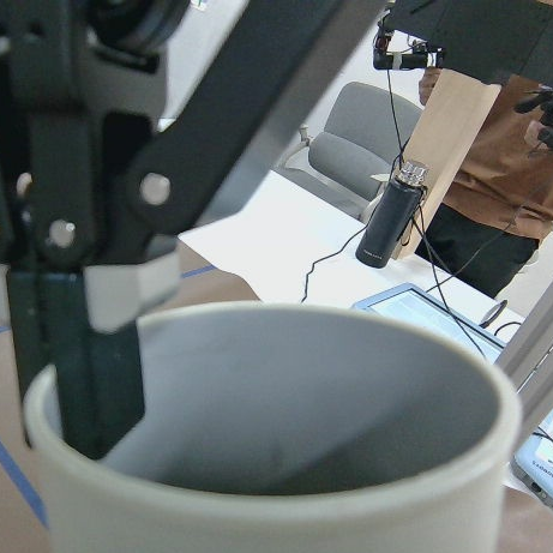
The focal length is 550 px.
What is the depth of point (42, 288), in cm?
11.7
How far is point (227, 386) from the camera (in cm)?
14.5
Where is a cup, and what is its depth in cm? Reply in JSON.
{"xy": [313, 440], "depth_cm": 14.0}
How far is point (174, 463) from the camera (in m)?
0.14
